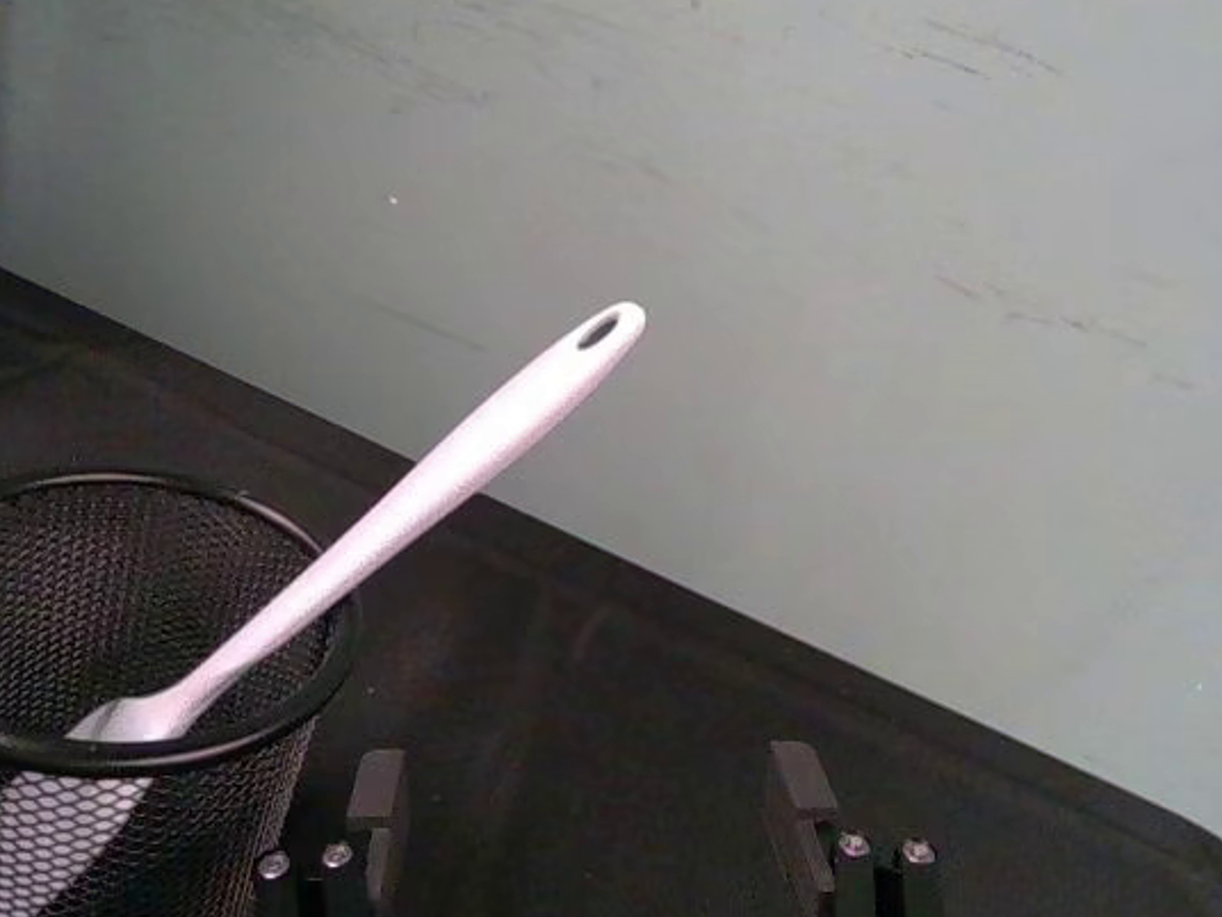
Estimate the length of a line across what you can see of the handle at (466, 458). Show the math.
Actual size ≈ 12.8 cm
Edges: (174, 710), (641, 309)
Size in the image = sqrt((641 - 174)^2 + (710 - 309)^2) = 616 px
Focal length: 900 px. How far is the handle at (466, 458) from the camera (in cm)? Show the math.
Distance from the camera = focal length * actual size / size in the image = 900 * 12.8 / 616 = 18.7 cm
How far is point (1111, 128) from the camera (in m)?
0.579
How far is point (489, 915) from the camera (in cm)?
25.6
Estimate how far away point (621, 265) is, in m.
0.708
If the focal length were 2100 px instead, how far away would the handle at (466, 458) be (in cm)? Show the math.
Distance from the camera = focal length * actual size / size in the image = 2100 * 12.8 / 616 = 43.6 cm
